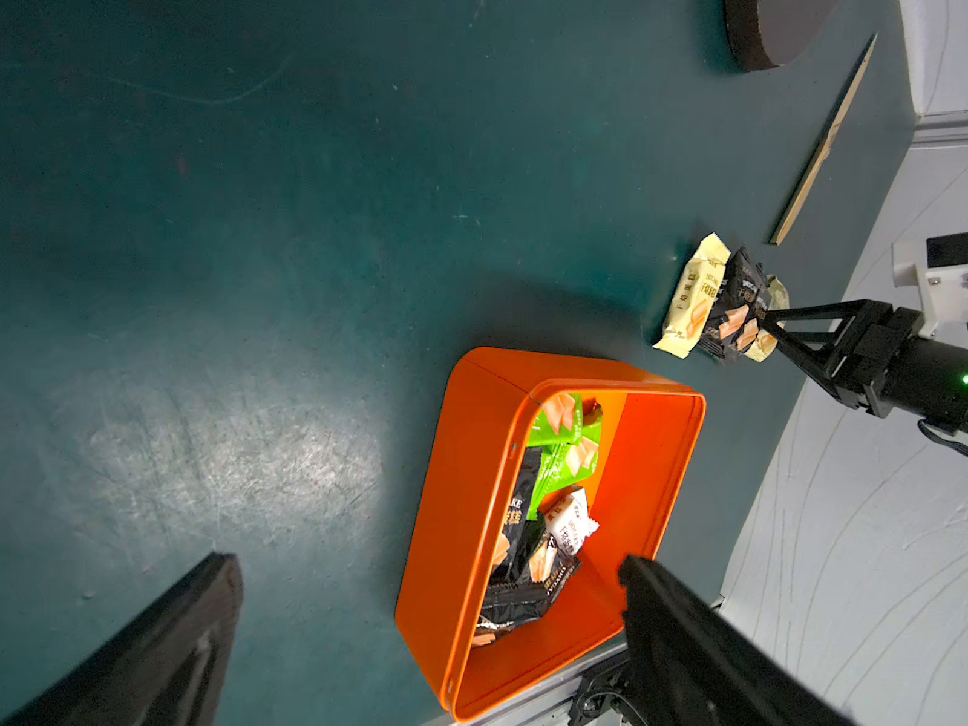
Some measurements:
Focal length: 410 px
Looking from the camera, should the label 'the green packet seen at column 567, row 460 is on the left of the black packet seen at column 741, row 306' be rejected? No.
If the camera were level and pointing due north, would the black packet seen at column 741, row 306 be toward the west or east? East.
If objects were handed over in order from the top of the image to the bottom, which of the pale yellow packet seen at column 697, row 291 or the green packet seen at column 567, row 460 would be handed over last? The green packet.
